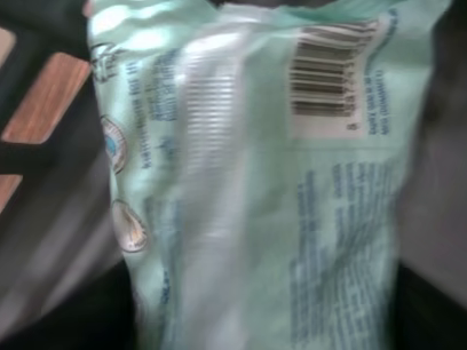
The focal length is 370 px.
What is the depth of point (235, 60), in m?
0.08
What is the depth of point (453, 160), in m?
0.10
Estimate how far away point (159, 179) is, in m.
0.08
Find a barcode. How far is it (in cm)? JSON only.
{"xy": [331, 45], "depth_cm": 8.1}
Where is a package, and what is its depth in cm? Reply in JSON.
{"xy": [259, 98], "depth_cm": 7.7}
